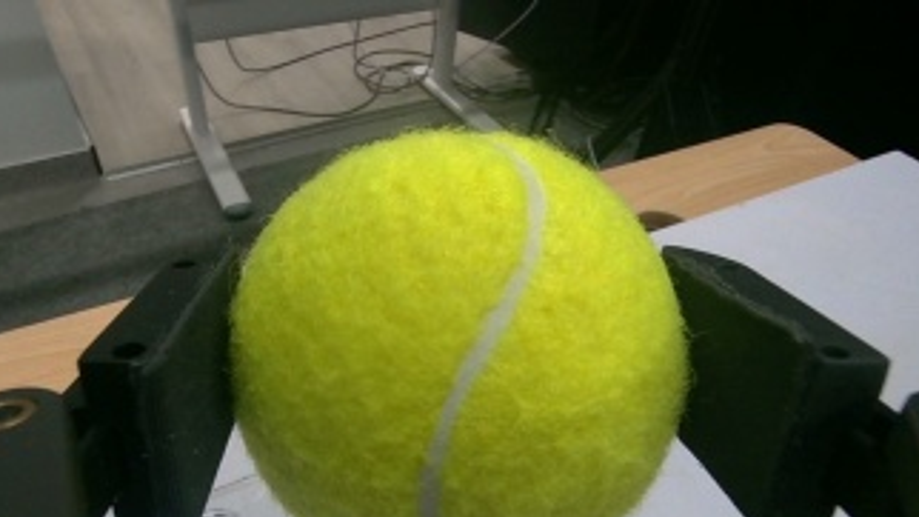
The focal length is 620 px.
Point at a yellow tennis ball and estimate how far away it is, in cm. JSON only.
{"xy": [460, 335], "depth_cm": 7.7}
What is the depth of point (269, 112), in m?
1.928
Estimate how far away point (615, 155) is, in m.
1.613
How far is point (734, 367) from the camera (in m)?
0.089
